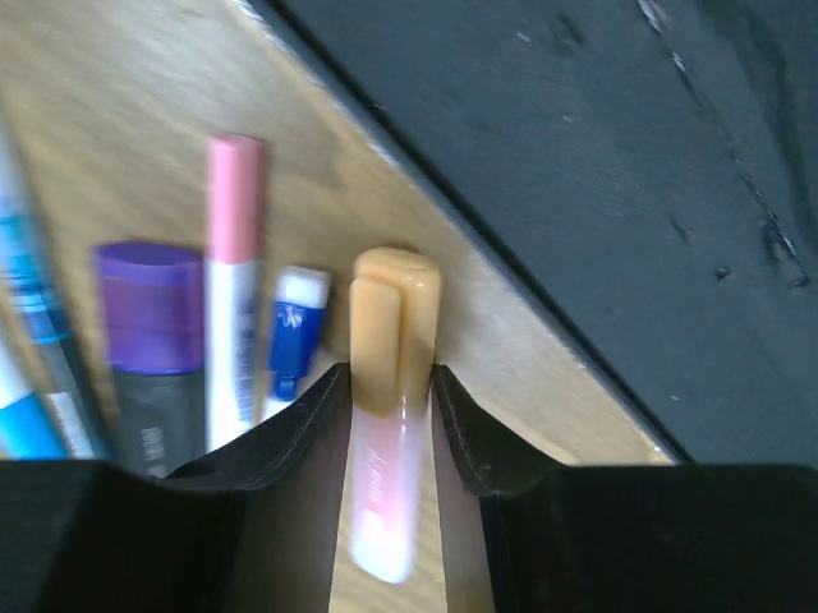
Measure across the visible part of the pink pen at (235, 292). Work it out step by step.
Real size ≈ 1.3 cm
Edge pixels: (205, 292), (255, 293)
Size in the image = √((255 - 205)² + (293 - 292)²) = 50 px
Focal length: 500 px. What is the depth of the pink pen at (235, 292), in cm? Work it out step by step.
Distance from the camera = focal length · real size / size in the image = 500 · 1.3 / 50 = 13.0 cm
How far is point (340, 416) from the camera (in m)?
0.125
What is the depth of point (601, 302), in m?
0.149
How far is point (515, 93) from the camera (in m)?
0.123
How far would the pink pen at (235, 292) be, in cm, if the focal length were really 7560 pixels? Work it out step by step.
Distance from the camera = focal length · real size / size in the image = 7560 · 1.3 / 50 = 196.6 cm
